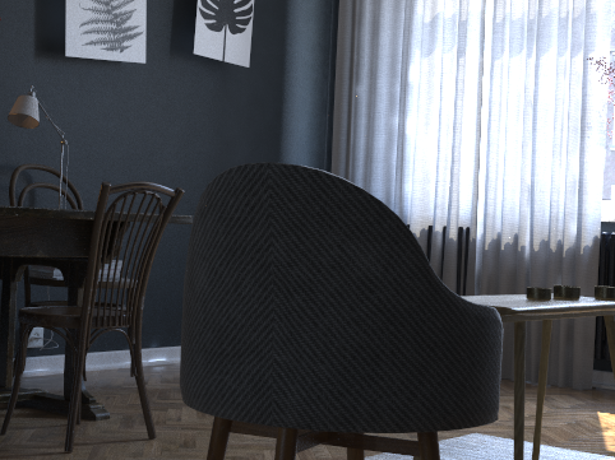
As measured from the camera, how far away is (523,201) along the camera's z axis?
17.9 feet

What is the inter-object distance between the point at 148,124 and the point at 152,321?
960 millimetres

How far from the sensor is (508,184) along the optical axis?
5.52 metres

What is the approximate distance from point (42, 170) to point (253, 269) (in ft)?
10.3

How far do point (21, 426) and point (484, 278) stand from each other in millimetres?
2597

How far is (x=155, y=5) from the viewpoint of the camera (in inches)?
216

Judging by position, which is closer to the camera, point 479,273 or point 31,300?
point 31,300

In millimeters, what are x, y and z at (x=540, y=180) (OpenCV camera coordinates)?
(1123, -240, 5419)

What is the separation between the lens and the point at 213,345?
6.70 feet

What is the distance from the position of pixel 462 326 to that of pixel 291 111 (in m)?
4.38

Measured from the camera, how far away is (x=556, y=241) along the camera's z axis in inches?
211

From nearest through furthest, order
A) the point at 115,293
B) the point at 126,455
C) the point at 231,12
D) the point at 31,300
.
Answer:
the point at 126,455
the point at 31,300
the point at 115,293
the point at 231,12

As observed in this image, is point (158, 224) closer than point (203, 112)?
Yes

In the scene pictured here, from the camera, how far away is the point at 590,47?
5.26m

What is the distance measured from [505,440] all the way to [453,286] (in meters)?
1.91

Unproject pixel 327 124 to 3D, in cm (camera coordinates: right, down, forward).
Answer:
(12, -61, 653)

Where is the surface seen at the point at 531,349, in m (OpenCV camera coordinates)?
(1.08, 0.58, 5.41)

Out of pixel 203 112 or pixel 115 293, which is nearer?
pixel 115 293

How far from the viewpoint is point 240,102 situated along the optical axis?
5964mm

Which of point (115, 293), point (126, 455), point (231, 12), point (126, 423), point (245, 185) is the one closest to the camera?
point (245, 185)

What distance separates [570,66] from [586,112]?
23cm

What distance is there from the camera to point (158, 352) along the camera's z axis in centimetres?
555

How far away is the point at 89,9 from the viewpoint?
5.05 metres
